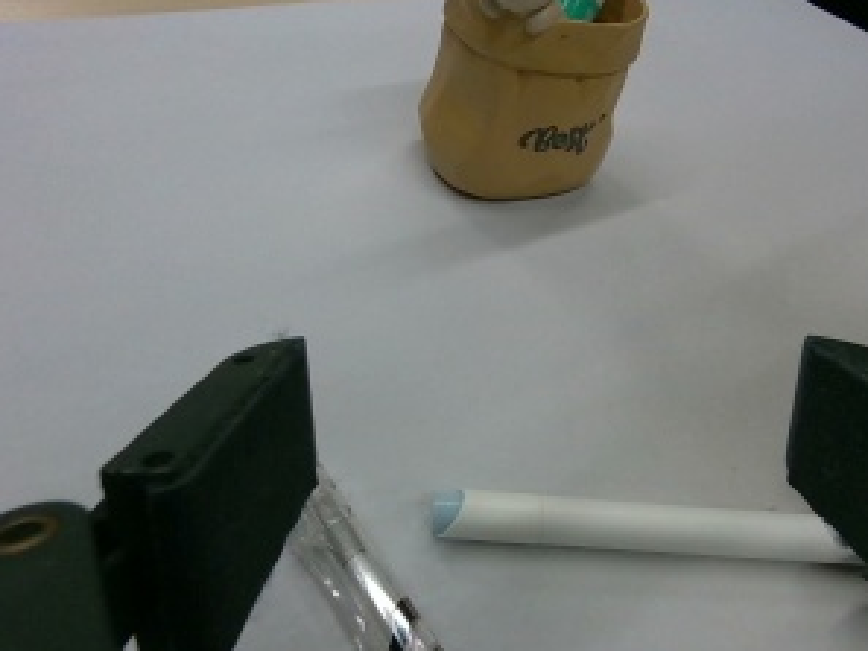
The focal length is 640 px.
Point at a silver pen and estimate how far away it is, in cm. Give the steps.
Position in the image: (337, 556)
Opposite edges: (338, 606), (387, 574)
Span in pixels = √((387 - 338)² + (606 - 574)²) = 59 px
Physical span ≈ 1.4 cm
Depth = focal length × physical span / span in pixels = 640 × 1.4 / 59 = 15.2 cm
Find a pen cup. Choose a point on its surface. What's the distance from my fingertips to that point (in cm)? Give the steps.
Where the fingertips would meet: at (556, 369), depth ≈ 11.4 cm
Pen cup: at (521, 89), depth ≈ 23.4 cm
Forward = object depth - fingertip depth = 23.4 - 11.4 = 12.0 cm
Right of the fingertips ≈ -0.2 cm
Down from the fingertips ≈ -9.6 cm
Distance = √(forward² + right² + down²) = √(12.0² + (-0.2)² + (-9.6)²) = 15.4 cm
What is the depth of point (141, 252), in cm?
21.7
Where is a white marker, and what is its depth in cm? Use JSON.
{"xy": [477, 515], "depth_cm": 16.1}
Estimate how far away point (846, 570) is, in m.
0.178
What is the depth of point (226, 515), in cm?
7.1
